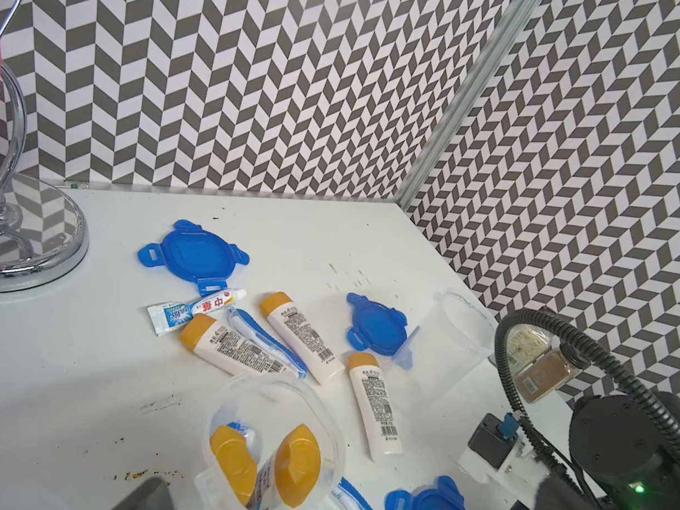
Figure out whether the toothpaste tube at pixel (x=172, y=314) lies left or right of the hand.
left
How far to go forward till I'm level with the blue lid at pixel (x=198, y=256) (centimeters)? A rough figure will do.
35 centimeters
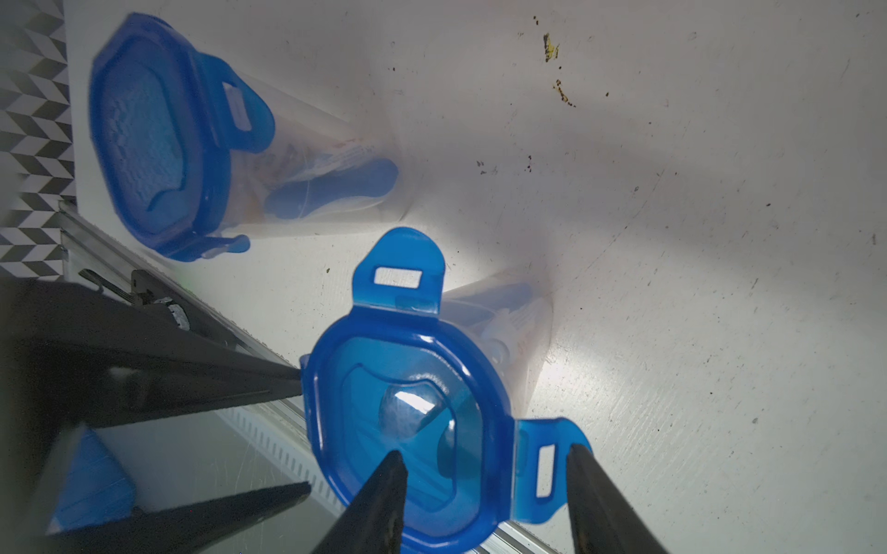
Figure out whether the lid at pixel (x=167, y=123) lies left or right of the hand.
left
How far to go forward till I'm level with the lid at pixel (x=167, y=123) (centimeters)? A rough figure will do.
8 centimeters
